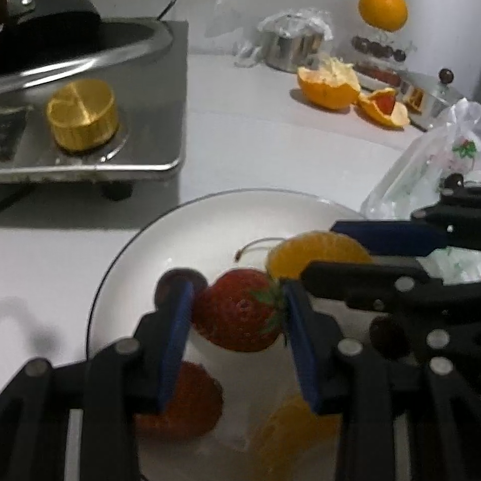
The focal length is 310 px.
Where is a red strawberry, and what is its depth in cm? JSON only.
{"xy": [232, 315], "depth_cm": 9.8}
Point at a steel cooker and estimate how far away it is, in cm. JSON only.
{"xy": [36, 122], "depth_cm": 15.9}
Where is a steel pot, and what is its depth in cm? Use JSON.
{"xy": [290, 43], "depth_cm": 47.8}
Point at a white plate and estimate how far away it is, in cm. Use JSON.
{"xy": [127, 259], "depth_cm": 14.3}
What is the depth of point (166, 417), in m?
0.09
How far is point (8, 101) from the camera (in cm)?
16.6
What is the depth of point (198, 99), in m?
0.37
